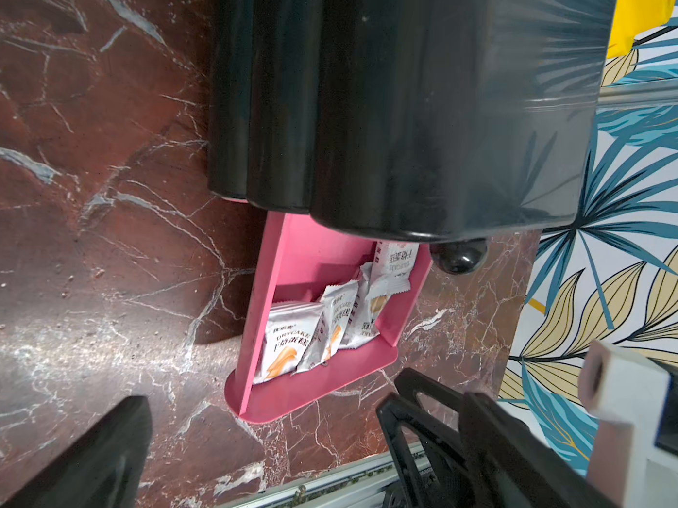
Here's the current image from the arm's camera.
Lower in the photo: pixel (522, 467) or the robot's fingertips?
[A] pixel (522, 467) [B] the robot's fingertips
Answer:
[A] pixel (522, 467)
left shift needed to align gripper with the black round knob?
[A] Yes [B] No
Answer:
[B] No
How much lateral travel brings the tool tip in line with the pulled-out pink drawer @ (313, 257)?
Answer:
0.7 cm right
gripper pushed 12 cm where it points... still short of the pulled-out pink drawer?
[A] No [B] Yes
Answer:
[B] Yes
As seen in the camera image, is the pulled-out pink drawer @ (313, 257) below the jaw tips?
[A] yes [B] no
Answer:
[B] no
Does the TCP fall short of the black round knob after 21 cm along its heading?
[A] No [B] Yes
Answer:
[A] No
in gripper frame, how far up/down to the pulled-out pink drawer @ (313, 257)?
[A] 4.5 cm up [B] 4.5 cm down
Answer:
[B] 4.5 cm down
